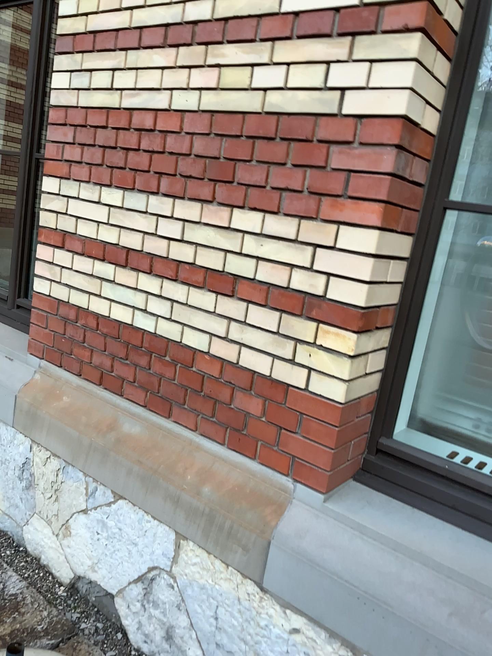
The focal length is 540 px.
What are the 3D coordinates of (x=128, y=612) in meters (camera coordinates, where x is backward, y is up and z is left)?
(-2.03, -1.09, 0.44)

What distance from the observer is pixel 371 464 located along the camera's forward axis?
1741 millimetres

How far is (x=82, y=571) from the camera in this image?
7.19ft

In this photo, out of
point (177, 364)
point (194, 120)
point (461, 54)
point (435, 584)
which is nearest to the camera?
point (435, 584)

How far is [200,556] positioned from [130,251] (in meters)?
1.10

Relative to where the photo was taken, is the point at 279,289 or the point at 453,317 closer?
the point at 279,289

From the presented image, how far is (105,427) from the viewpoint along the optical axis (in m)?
2.08

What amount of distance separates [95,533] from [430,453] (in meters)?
1.30

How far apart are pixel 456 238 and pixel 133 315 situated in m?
1.29

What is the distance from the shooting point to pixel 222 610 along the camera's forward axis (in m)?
1.74

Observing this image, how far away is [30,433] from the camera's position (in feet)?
7.70

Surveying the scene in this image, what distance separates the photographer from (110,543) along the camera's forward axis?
6.77 feet

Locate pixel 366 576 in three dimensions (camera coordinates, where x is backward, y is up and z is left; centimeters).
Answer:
(-143, -68, -32)

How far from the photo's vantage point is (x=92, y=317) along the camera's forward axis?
86.8 inches

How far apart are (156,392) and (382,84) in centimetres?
126

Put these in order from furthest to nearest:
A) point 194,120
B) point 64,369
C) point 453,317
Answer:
point 64,369, point 453,317, point 194,120

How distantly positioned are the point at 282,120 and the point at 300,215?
287 mm

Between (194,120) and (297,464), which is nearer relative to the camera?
(297,464)

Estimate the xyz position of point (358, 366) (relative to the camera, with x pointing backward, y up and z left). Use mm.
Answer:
(-1579, -133, -330)

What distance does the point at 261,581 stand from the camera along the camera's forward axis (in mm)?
1627

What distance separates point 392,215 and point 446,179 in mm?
251

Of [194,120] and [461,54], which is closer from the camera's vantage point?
[461,54]

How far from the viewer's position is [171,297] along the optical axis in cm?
192
